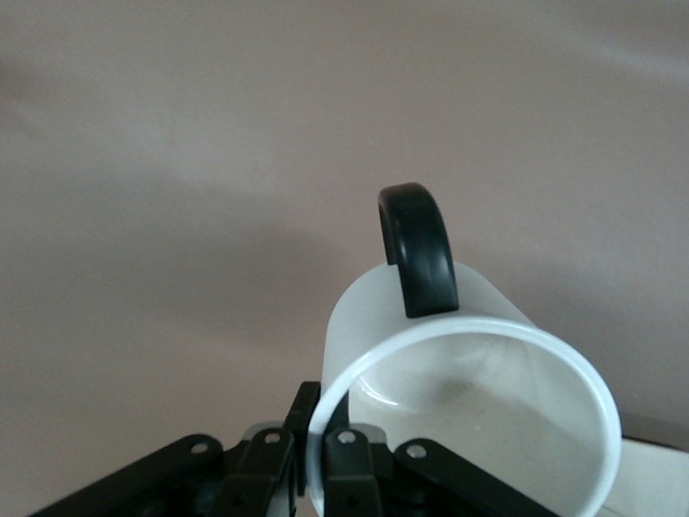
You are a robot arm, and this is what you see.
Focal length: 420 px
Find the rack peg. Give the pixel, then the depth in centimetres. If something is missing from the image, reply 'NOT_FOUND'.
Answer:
NOT_FOUND
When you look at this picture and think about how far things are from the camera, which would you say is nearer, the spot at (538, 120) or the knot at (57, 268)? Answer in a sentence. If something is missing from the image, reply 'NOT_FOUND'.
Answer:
NOT_FOUND
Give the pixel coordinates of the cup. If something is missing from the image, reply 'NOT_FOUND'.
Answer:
(462, 388)
